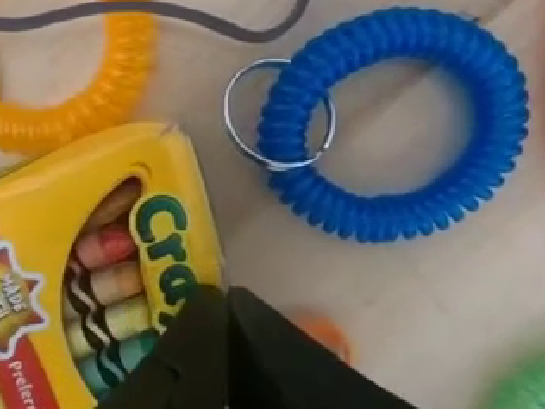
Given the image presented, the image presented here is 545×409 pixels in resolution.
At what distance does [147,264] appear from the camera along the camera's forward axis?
90mm

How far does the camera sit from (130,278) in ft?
0.298

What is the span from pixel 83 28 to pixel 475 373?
0.326 ft

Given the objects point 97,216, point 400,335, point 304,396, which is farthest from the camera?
point 400,335

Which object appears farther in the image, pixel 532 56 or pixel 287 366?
pixel 532 56

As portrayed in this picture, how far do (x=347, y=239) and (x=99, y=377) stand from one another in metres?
0.051

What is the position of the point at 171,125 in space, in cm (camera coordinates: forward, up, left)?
(9.9, 1.4, 1.8)

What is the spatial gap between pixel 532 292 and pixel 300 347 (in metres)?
0.057

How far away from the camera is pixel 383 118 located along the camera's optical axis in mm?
104

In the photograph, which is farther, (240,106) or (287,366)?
(240,106)

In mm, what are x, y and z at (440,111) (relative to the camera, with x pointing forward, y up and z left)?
(105, 16, -29)

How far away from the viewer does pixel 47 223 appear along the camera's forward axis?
0.084 m

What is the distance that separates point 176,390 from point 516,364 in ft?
0.265

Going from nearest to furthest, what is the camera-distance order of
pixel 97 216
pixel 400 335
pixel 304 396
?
pixel 304 396
pixel 97 216
pixel 400 335

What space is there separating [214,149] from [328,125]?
0.067ft

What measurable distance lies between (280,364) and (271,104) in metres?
0.045

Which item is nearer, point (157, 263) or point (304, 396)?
point (304, 396)

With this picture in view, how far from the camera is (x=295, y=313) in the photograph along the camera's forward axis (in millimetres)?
110

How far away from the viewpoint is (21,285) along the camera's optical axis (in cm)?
8.4

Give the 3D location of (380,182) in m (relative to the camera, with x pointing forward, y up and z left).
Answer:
(0.107, 0.004, -0.019)

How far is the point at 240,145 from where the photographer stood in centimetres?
10.0

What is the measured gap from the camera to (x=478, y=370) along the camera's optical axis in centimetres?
11.8

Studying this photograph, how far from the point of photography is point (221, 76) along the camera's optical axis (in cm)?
9.8
